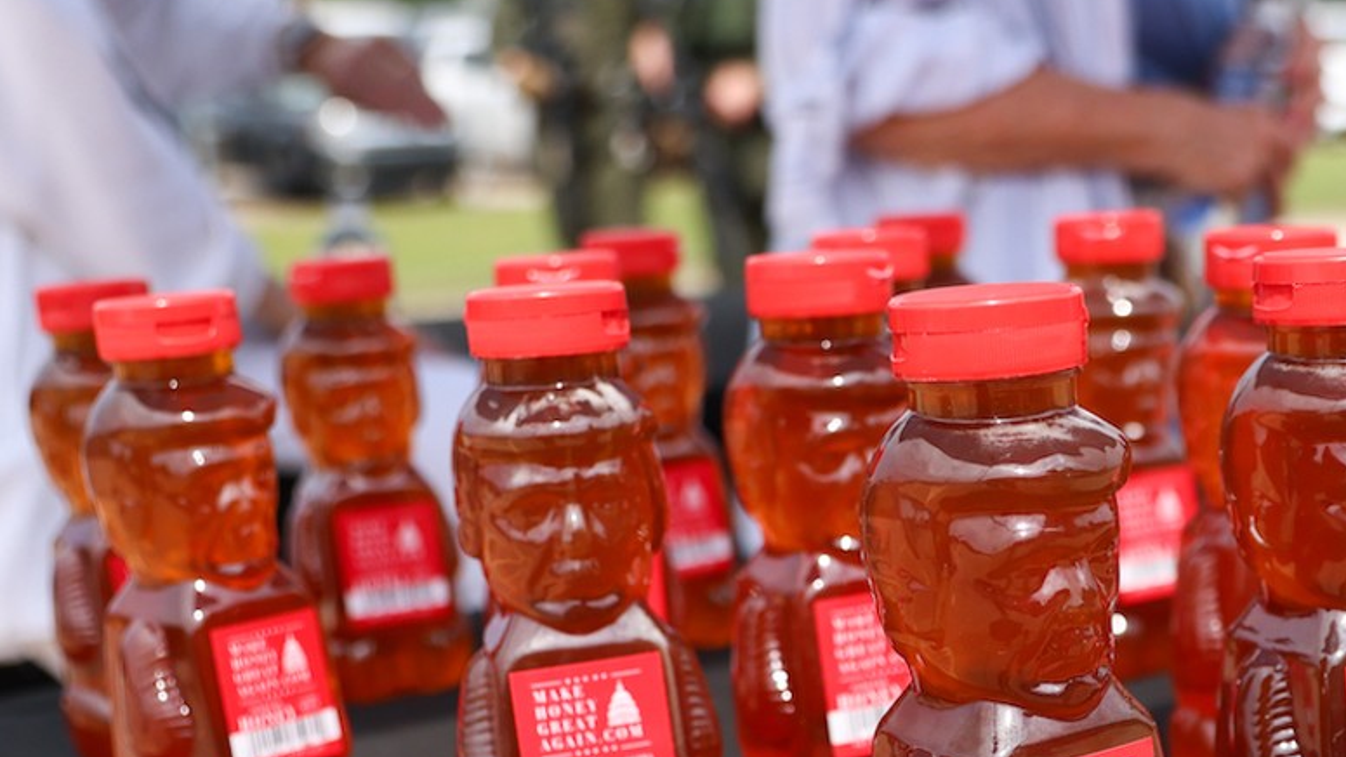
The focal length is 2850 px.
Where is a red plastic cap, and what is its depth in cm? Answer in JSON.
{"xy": [989, 330], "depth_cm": 57.0}
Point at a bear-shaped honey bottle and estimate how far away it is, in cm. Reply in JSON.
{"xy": [1015, 731], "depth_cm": 58.3}
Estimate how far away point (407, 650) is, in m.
0.846
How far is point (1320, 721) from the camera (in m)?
0.626
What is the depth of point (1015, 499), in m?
0.575
